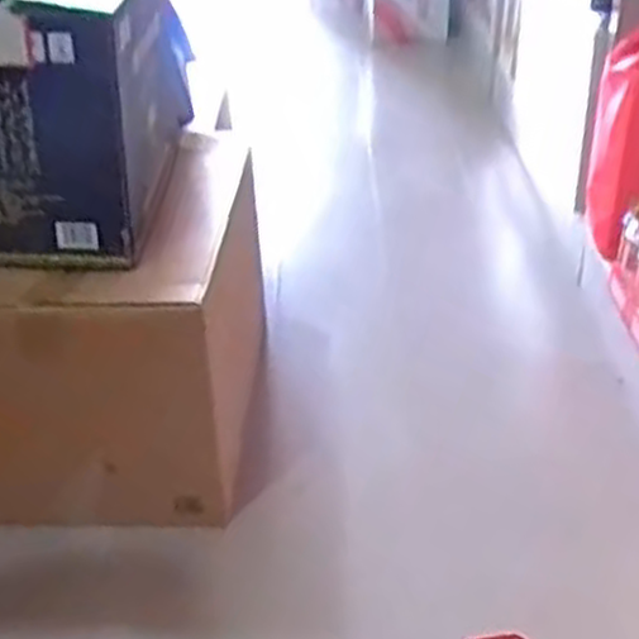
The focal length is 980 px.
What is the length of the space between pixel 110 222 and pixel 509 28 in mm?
1425

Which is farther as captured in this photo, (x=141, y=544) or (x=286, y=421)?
(x=286, y=421)

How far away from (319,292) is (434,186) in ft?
1.66

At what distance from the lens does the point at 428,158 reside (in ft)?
7.13

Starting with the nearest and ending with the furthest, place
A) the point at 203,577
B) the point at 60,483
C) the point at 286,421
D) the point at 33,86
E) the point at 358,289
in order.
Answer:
the point at 33,86
the point at 203,577
the point at 60,483
the point at 286,421
the point at 358,289

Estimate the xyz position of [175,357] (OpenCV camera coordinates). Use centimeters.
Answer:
(-18.4, 4.8, 123.4)

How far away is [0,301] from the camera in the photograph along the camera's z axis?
1.05 m

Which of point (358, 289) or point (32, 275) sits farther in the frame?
point (358, 289)

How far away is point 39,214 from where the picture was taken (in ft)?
3.56

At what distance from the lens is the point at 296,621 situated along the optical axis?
3.536 feet

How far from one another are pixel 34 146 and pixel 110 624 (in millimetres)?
548

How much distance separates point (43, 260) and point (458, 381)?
75.1cm

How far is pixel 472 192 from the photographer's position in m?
2.06

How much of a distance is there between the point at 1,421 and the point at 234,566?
1.086 feet

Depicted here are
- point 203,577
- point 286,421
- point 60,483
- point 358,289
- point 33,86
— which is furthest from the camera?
point 358,289

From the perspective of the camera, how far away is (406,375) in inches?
62.21

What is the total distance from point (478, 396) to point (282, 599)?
0.58 meters

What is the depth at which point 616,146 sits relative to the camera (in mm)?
1470

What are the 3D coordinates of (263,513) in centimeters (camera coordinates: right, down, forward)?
(-6.8, 23.7, 119.1)

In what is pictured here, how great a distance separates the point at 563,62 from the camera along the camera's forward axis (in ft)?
5.88

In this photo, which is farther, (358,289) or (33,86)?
(358,289)

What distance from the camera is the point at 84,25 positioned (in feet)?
3.17

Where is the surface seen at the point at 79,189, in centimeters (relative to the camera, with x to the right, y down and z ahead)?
(-26.6, -14.4, 107.2)
